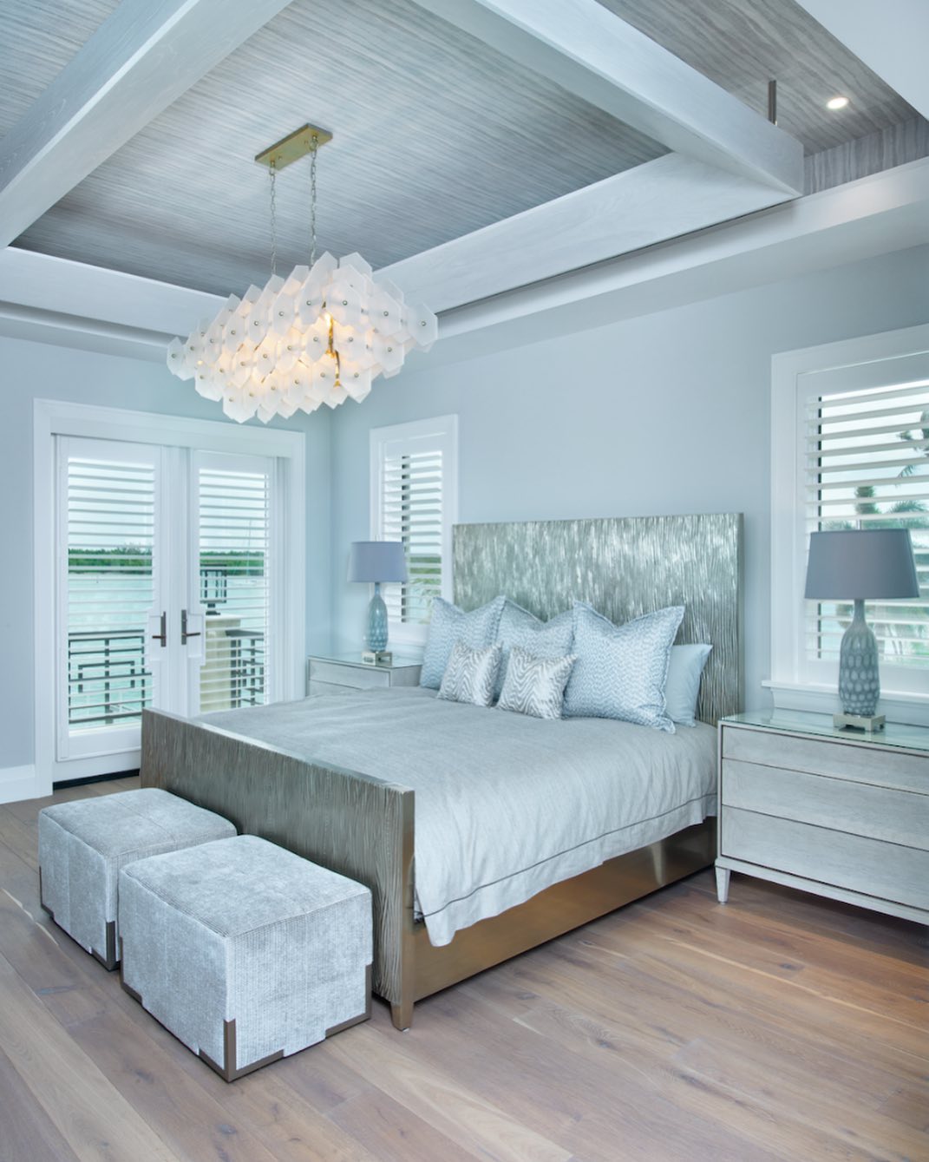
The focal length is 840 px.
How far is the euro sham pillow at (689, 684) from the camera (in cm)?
371.5
